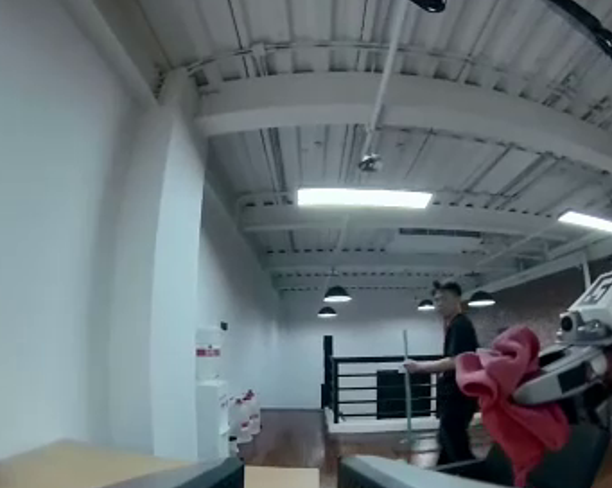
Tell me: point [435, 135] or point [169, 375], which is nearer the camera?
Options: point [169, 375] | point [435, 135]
point [169, 375]
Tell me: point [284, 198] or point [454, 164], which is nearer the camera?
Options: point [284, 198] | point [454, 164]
point [454, 164]
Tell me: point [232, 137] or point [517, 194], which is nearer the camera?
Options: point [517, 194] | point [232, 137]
point [232, 137]
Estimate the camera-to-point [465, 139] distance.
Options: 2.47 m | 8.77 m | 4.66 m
2.47 m
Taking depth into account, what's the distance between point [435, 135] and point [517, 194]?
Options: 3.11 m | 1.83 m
1.83 m
